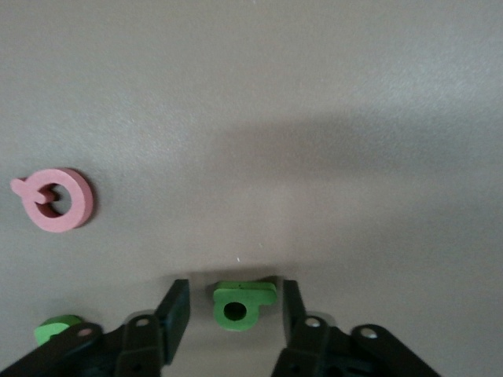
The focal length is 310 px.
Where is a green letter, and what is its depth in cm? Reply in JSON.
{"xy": [242, 301], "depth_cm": 15.5}
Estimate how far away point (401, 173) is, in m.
0.151
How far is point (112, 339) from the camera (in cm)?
11.2
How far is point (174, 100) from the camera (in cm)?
14.8
